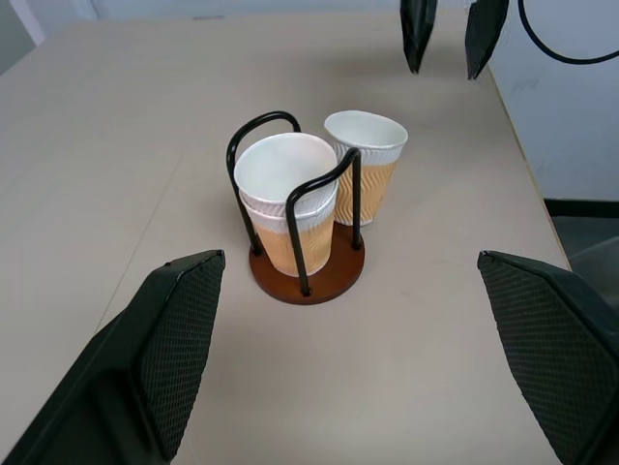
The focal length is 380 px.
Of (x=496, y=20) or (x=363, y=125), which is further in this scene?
(x=363, y=125)

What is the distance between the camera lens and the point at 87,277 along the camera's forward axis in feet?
1.160

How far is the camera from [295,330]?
302 millimetres

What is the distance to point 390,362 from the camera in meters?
0.279

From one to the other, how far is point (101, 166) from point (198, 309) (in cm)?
44.5

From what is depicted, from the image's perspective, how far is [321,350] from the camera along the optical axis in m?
0.290

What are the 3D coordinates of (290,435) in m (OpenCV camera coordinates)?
(-0.012, 0.135, 0.255)

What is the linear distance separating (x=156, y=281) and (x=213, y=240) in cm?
29.9

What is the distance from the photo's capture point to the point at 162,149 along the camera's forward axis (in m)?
0.465

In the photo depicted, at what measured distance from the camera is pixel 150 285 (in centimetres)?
7.4

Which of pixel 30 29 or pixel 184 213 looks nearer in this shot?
pixel 184 213

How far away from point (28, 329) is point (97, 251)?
88 mm

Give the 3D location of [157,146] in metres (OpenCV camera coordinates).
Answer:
(-0.187, -0.109, 0.469)

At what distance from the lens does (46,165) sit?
46.5 cm

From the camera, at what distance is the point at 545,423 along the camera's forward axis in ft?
0.244

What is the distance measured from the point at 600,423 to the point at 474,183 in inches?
13.85

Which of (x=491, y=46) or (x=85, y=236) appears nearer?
(x=491, y=46)
